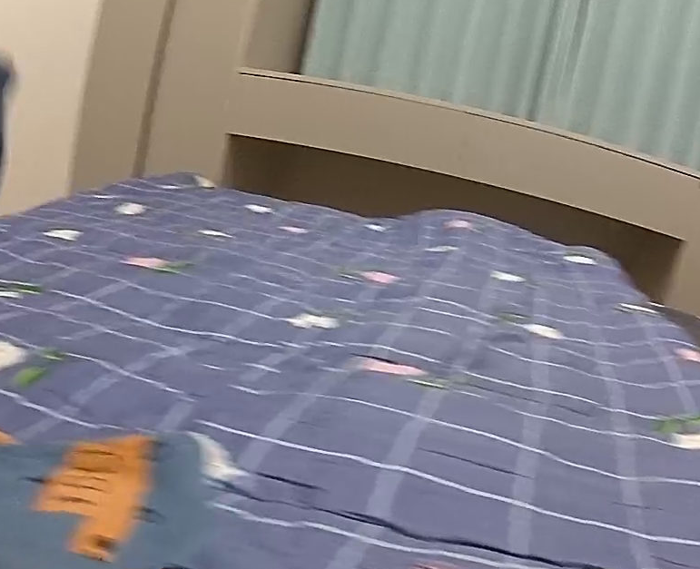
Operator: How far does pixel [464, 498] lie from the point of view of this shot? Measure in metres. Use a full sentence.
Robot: Relative to the camera, pixel [464, 498] sits at a depth of 0.32m.
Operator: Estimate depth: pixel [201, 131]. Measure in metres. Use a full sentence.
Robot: The camera depth at pixel [201, 131] is 2.04m.
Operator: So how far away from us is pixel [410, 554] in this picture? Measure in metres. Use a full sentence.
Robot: Judging by eye, pixel [410, 554] is 0.27m from the camera.
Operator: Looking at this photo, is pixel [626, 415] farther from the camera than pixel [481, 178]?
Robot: Nope
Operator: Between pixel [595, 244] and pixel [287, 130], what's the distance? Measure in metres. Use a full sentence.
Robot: Measured point to point, pixel [595, 244] and pixel [287, 130] are 0.99m apart.
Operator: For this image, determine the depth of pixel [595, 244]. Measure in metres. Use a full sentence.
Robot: In this image, the depth of pixel [595, 244] is roughly 1.98m.
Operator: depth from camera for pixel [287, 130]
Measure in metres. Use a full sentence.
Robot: Pixel [287, 130] appears at a camera distance of 2.00m.
